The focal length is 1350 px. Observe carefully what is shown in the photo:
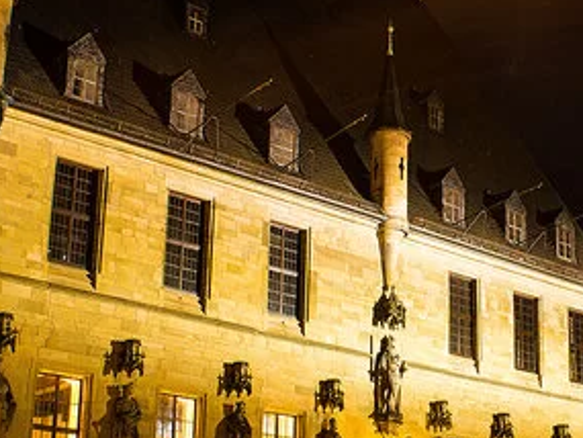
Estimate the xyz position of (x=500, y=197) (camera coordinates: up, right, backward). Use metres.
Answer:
(0.54, 5.14, -32.97)

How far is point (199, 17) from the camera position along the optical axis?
2990 cm

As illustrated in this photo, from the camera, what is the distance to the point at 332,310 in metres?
27.9

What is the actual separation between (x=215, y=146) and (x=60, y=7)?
398cm

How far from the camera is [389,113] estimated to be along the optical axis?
2982cm

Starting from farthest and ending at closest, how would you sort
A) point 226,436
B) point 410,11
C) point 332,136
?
point 410,11 > point 332,136 > point 226,436

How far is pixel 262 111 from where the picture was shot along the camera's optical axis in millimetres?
28980

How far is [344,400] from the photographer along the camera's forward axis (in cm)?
2753

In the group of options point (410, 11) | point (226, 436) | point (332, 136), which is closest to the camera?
point (226, 436)

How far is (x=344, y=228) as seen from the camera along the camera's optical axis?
28.7 metres

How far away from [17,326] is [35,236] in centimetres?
167

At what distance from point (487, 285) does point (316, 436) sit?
6587 mm

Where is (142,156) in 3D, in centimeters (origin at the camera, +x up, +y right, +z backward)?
(116, -276, -2587)

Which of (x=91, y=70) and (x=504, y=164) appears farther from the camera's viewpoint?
(x=504, y=164)

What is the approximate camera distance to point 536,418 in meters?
31.5

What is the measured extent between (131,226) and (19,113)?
9.40 ft

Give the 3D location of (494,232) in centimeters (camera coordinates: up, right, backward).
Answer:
(-31, 482, -3189)

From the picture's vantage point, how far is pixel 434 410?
29034 mm

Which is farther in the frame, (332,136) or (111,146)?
(332,136)

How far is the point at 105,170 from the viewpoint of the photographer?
83.3 ft

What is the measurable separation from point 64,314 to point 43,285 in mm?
607

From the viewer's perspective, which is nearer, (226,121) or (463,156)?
(226,121)

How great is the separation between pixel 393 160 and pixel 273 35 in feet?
15.1
